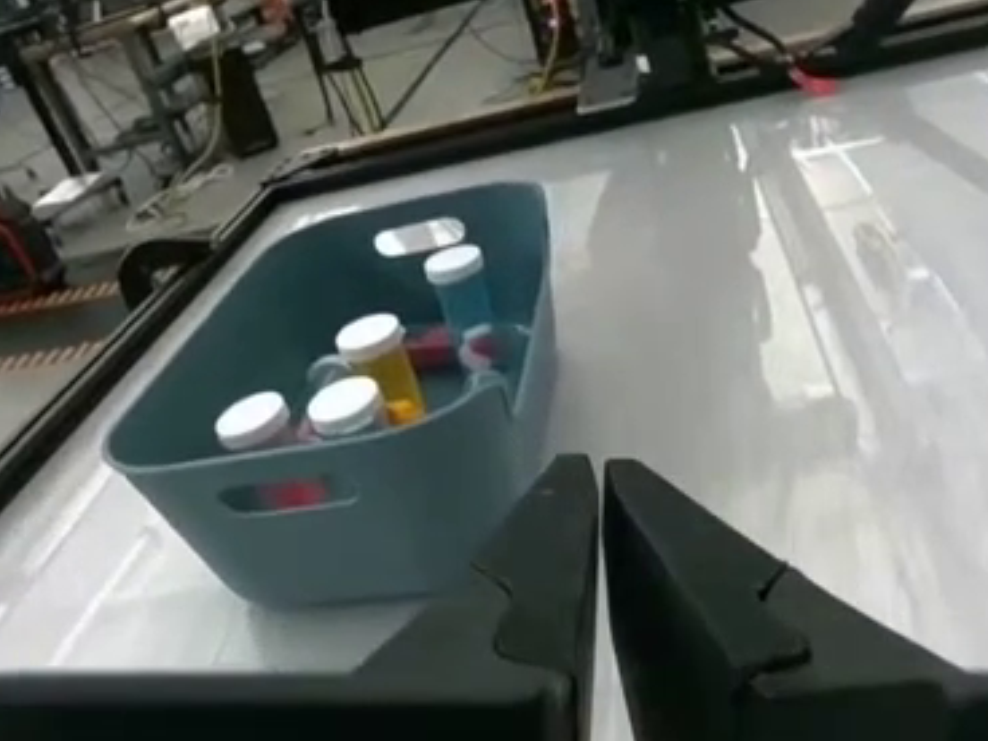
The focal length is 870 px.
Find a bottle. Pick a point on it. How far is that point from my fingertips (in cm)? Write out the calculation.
Where the fingertips would meet: at (601, 493), depth ≈ 11.0 cm
Bottle: at (455, 277), depth ≈ 39.9 cm
Ahead = object depth − fingertip depth = 39.9 − 11.0 = 28.9 cm
Right of the fingertips ≈ -4.0 cm
Down from the fingertips ≈ -4.8 cm
Straight-line distance = √(ahead² + right² + down²) = √(28.9² + (-4.0)² + (-4.8)²) = 29.6 cm
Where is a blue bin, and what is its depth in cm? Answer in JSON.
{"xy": [425, 481], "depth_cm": 28.9}
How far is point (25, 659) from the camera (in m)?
0.355
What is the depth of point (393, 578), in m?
0.318
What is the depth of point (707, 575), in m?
0.073
